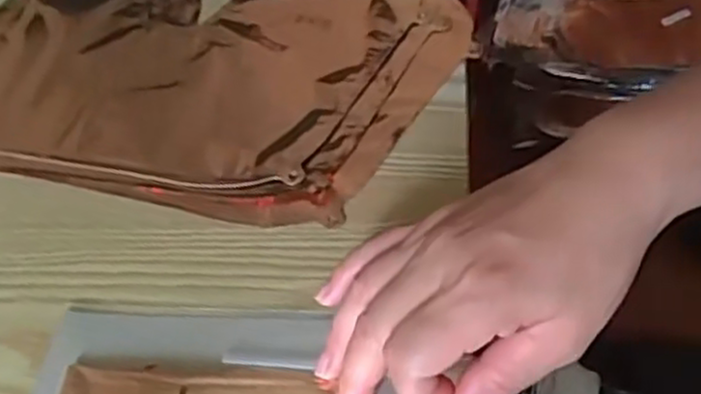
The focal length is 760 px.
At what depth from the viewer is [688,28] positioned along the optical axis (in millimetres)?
814

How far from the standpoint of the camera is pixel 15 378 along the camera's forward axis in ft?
1.153

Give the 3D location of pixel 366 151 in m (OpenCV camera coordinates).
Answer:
(0.009, -0.026, 0.425)

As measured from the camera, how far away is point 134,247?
395 millimetres

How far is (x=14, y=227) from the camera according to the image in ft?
1.339

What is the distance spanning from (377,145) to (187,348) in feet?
0.500

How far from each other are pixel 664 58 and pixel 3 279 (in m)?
0.675

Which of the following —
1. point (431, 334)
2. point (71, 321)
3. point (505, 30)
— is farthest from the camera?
point (505, 30)

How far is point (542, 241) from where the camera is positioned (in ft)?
0.904

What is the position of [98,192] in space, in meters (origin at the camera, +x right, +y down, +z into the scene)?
(-0.136, -0.003, 0.418)

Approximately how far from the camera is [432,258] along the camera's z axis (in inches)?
11.18

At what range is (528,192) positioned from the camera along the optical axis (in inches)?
11.39

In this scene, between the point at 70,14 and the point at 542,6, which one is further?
the point at 542,6

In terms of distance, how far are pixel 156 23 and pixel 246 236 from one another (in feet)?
0.631

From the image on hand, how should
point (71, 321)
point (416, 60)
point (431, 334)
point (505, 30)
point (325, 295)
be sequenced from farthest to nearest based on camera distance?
1. point (505, 30)
2. point (416, 60)
3. point (71, 321)
4. point (325, 295)
5. point (431, 334)

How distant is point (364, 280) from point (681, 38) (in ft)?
2.108

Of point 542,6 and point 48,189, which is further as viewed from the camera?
point 542,6

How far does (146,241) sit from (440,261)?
0.594 ft

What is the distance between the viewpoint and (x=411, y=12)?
50.2cm

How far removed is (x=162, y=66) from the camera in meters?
0.491

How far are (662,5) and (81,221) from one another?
0.706 m

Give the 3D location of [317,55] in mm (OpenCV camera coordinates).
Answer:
(-20, -89, 479)

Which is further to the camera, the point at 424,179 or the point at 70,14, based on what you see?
the point at 70,14
